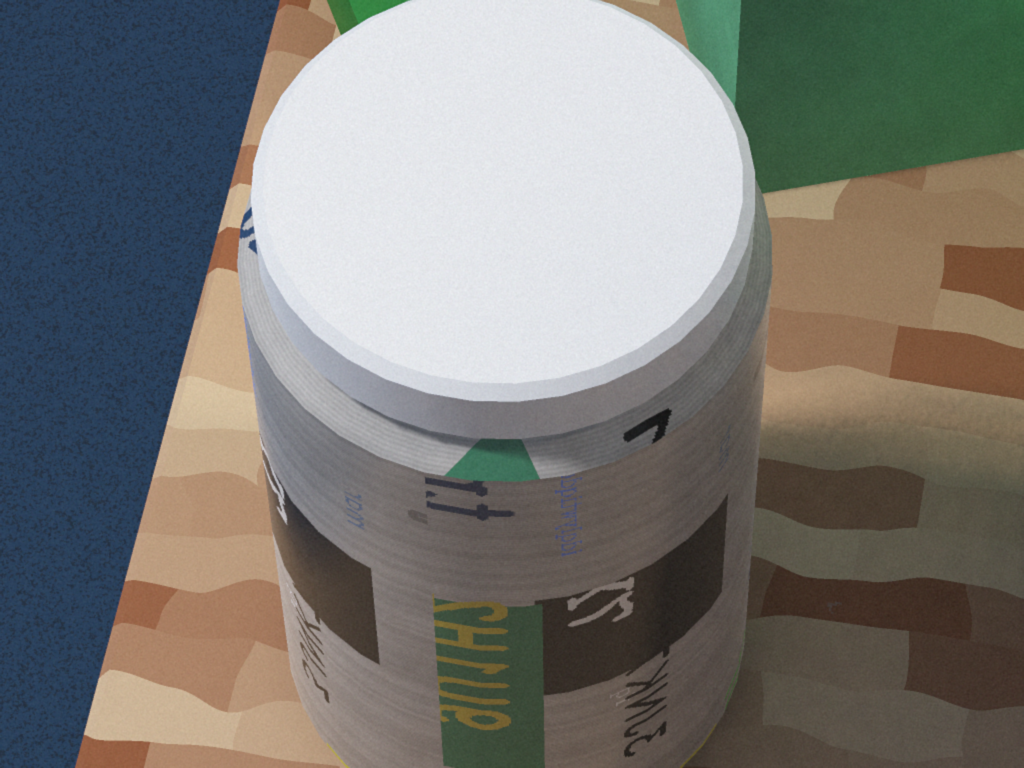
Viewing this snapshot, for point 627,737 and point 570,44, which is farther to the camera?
point 627,737

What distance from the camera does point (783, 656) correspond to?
0.743 m

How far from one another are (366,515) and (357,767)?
100 mm

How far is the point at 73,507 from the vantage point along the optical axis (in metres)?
1.511

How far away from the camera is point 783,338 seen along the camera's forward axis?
2.559ft

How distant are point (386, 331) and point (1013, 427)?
0.203m

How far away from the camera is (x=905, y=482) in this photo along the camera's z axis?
76.2cm

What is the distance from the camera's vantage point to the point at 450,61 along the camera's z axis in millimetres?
629

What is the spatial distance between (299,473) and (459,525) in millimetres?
32

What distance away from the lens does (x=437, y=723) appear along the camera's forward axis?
0.686 metres

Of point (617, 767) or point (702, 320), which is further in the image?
point (617, 767)

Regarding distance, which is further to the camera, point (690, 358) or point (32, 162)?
point (32, 162)

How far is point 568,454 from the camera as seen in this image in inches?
24.06

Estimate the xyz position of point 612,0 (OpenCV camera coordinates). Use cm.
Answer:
(2.1, -7.9, 82.4)

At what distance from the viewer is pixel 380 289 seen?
60.6 centimetres

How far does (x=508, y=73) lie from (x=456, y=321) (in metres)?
0.047

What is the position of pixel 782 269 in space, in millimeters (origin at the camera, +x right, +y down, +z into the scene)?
(54, -23, 788)
